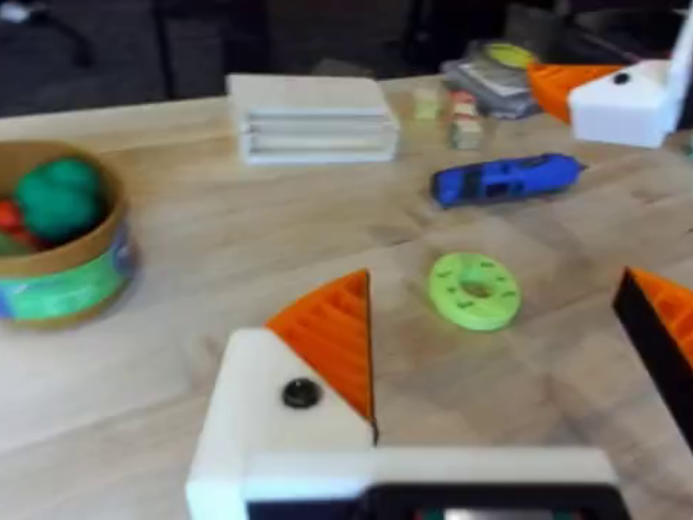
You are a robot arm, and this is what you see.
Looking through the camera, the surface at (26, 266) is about 14 inches away.
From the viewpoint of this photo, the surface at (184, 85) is 92 inches away.
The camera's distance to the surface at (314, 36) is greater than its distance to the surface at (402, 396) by 97 inches.
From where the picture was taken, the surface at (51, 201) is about 16 inches away.
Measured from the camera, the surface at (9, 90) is 85 inches away.
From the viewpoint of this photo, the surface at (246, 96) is 24 inches away.
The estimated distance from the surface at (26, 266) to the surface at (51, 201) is 3 inches.
